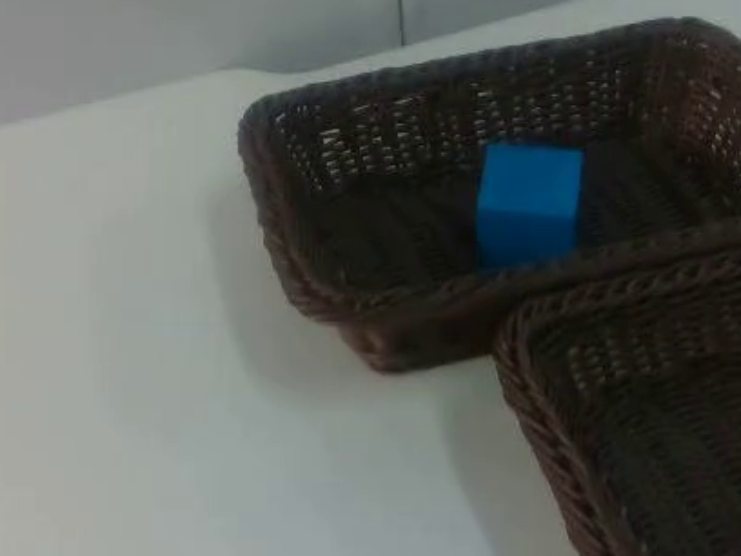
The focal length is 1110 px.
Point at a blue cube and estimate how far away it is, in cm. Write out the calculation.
Location: (527, 197)
Opposite edges: (478, 204), (575, 212)
Size in the image = sqrt((575 - 478)^2 + (212 - 204)^2) = 97 px
Actual size ≈ 4.8 cm
Depth = focal length * actual size / size in the image = 1110 * 4.8 / 97 = 54.9 cm
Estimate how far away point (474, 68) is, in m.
0.63
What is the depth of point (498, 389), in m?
0.56
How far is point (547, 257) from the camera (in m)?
0.56
